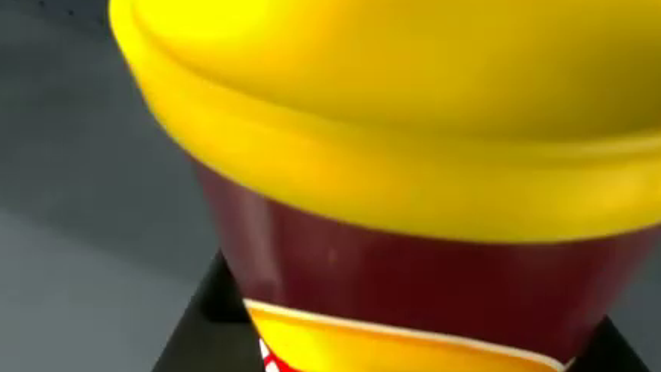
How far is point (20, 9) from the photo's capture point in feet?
1.300

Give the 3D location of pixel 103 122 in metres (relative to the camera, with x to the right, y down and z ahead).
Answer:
(-0.149, -0.041, 0.334)

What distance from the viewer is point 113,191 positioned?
299 millimetres

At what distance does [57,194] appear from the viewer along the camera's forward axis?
0.295m

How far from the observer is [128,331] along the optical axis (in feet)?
0.811

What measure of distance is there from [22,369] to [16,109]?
183 mm

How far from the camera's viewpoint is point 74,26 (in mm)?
392

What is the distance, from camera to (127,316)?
9.93 inches

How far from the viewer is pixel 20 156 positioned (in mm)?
311

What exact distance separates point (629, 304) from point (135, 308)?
262 mm

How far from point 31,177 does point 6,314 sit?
0.089 metres

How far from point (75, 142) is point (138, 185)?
0.057 meters

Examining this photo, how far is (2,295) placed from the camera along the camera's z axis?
25.5 cm

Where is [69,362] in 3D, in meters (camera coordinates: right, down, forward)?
(-0.122, 0.083, 0.236)

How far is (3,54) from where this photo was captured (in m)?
0.368

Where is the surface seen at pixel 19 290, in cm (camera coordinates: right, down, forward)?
(-15.8, 5.3, 25.7)
